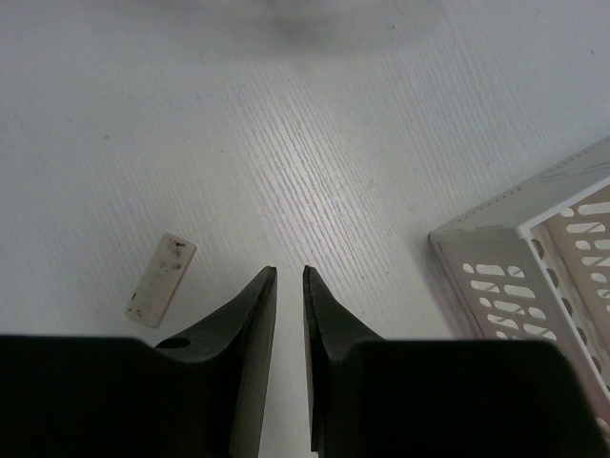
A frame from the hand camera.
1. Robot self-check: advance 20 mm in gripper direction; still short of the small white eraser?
Yes
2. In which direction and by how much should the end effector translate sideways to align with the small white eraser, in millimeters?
Left 76 mm
